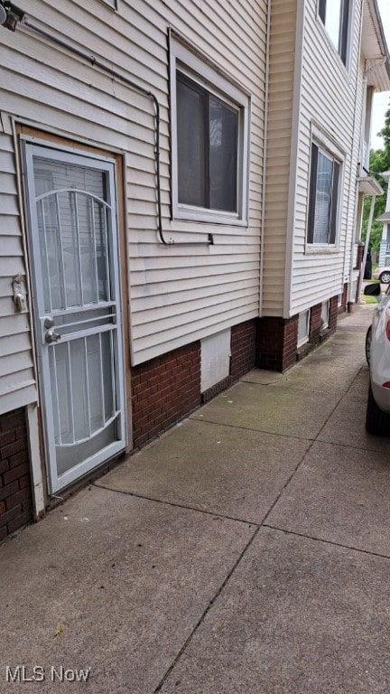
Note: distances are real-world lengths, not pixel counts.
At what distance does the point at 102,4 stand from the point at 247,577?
3531 mm

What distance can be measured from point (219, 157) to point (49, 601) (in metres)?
4.41

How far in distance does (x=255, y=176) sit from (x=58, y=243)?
369cm

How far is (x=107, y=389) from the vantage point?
3576 mm

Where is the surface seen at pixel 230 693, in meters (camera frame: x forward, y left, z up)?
(1.80, -0.13, -1.30)

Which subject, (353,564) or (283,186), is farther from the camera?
(283,186)

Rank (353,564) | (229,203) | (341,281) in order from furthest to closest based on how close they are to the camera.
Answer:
(341,281), (229,203), (353,564)

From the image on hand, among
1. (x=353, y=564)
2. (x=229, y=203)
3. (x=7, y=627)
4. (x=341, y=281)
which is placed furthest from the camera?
(x=341, y=281)

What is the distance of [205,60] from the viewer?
4.45 metres

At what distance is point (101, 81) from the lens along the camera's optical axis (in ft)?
10.3

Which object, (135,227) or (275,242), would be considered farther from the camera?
(275,242)

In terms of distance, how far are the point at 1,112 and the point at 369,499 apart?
3.20 metres

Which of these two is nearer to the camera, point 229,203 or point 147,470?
point 147,470

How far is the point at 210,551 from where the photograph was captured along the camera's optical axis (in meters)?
2.66

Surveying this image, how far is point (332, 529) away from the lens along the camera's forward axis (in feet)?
9.43

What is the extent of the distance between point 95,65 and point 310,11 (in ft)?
14.0

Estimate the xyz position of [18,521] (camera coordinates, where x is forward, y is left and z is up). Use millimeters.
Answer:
(2807, 1037, -1026)

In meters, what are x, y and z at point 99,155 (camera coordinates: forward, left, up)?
(3.18, 0.63, 1.27)

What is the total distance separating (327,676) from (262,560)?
2.42 ft

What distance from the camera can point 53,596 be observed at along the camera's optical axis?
7.54 feet

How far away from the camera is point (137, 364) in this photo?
150 inches

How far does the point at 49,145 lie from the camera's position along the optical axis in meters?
2.74

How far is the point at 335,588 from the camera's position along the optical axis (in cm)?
237
